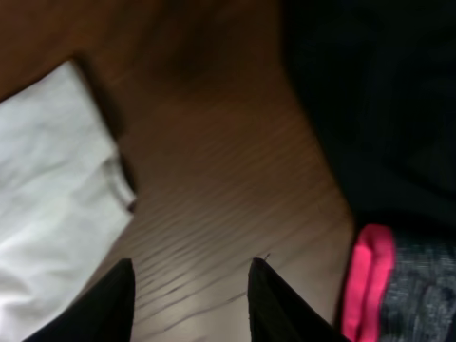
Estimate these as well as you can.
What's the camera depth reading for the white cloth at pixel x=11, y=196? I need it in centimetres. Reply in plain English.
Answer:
Maybe 21.2 centimeters.
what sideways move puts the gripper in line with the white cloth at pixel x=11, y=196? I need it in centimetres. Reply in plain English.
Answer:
Roughly 12.5 centimeters to the left for the white cloth at pixel x=11, y=196.
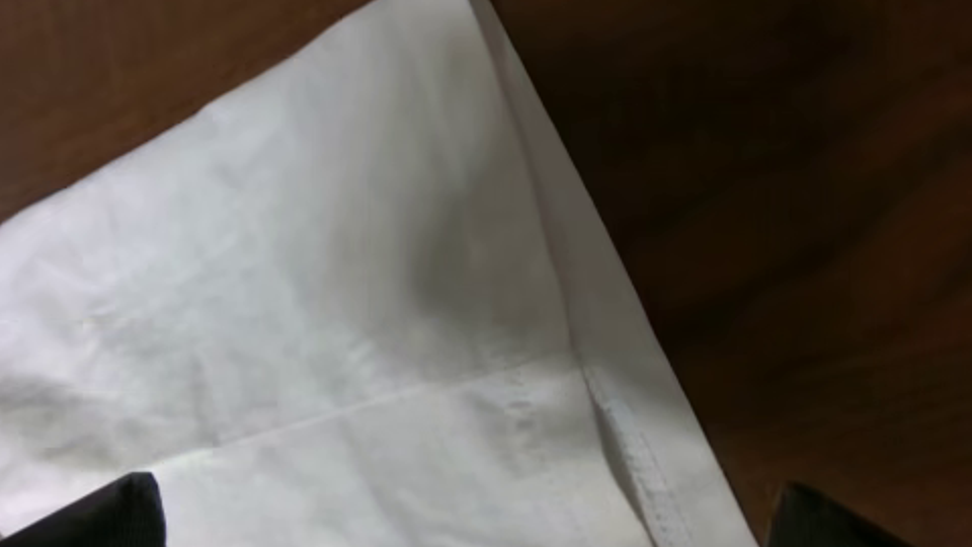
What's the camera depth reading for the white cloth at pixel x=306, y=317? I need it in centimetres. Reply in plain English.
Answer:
Maybe 18.3 centimeters.
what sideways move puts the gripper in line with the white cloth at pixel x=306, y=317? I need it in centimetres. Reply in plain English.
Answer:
Roughly 4.5 centimeters to the left for the white cloth at pixel x=306, y=317.
